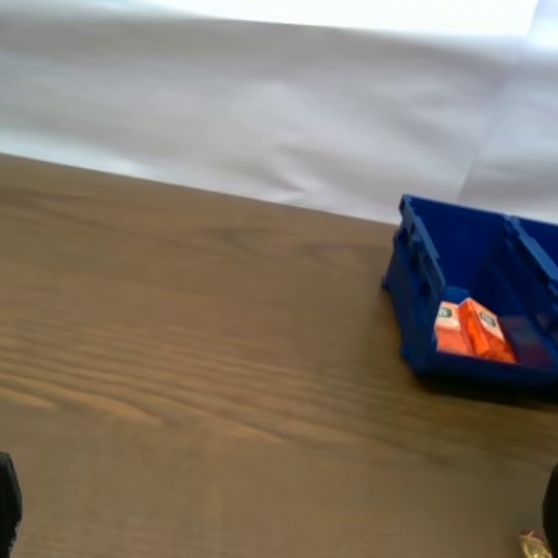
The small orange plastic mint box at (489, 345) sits thirty-five centimetres from the gripper's fingertips.
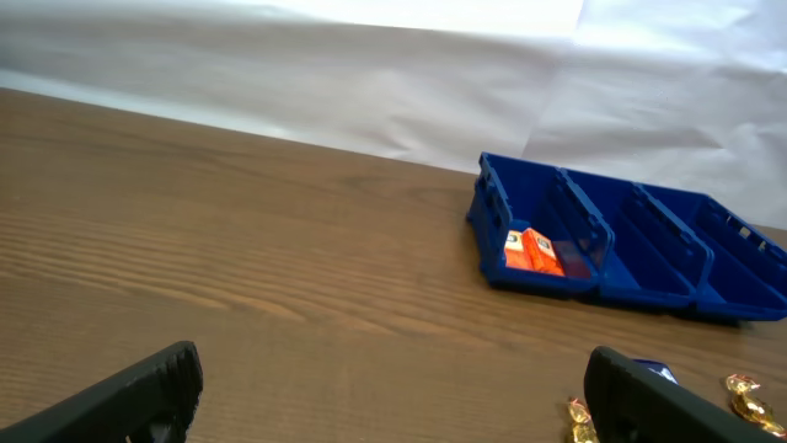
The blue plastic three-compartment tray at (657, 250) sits forty-four centimetres from the gripper's fingertips.
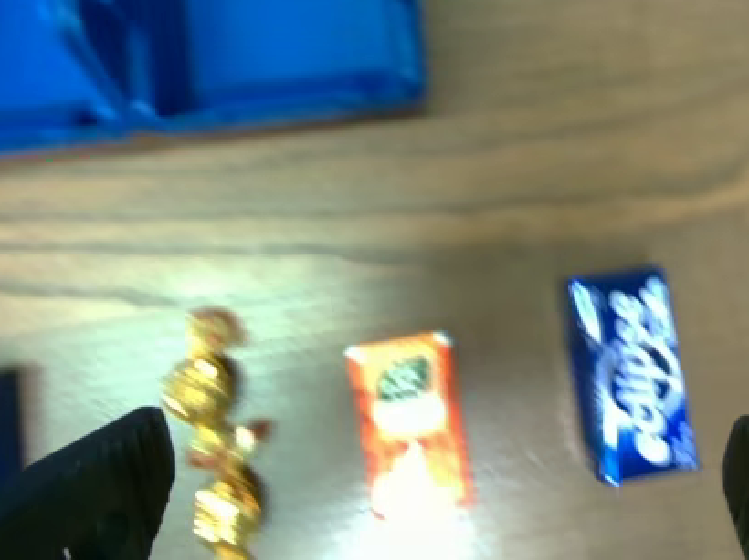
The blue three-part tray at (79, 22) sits sixteen centimetres from the gripper's fingertips.
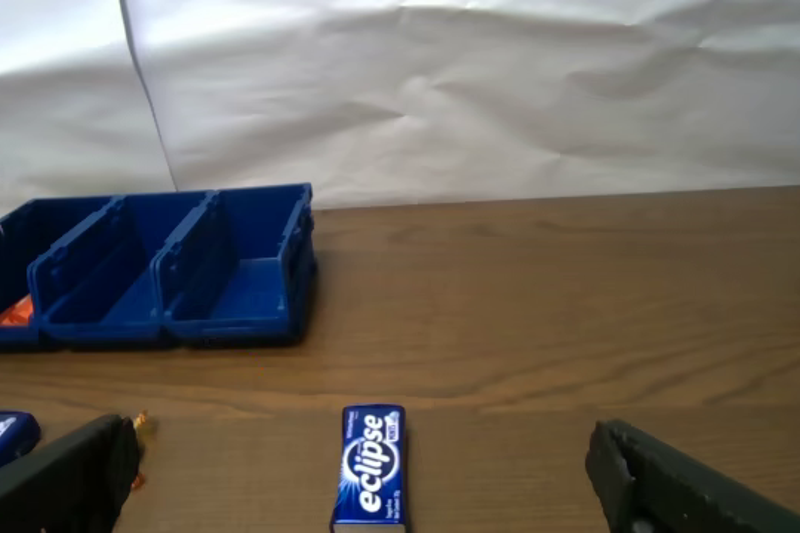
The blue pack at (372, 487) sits sixteen centimetres from the gripper's fingertips.
